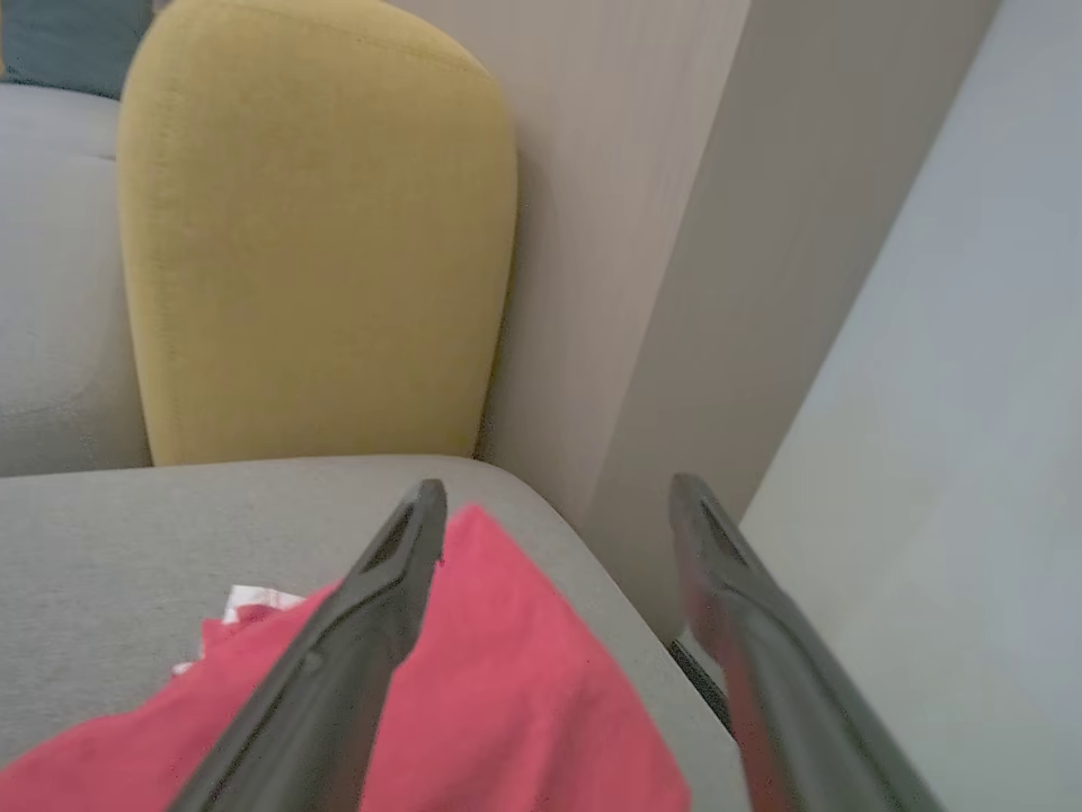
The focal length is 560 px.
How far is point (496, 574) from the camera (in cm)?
34.5
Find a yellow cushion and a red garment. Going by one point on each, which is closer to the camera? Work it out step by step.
Yellow cushion: pixel (316, 133), depth ≈ 37.8 cm
Red garment: pixel (516, 729), depth ≈ 25.0 cm
Depths: 25.0 < 37.8
Closer to the camera: red garment
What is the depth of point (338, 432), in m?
0.508
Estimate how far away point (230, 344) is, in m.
0.429
